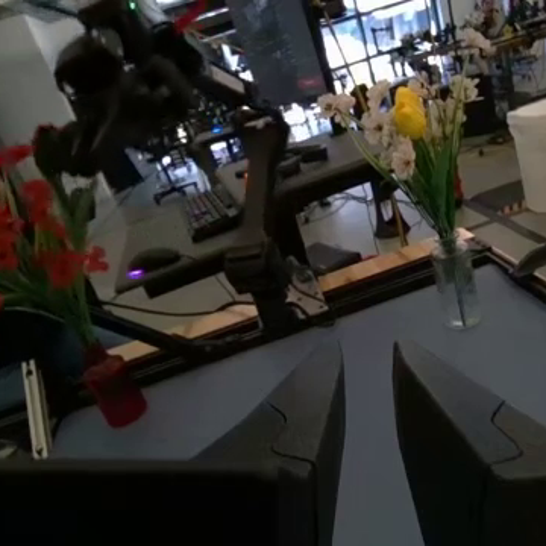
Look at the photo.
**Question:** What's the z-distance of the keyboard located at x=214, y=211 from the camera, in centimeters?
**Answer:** 125.6 cm from the camera.

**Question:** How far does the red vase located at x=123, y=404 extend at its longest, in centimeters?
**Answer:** I'd say 12.3 cm.

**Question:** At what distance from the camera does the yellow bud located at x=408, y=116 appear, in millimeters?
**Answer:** Roughly 518 mm from the viewpoint.

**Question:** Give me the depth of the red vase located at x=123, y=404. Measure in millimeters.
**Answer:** The camera is 699 mm from the red vase located at x=123, y=404.

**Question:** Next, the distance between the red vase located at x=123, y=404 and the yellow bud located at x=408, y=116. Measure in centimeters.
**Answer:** Estimated: 54.4 cm.

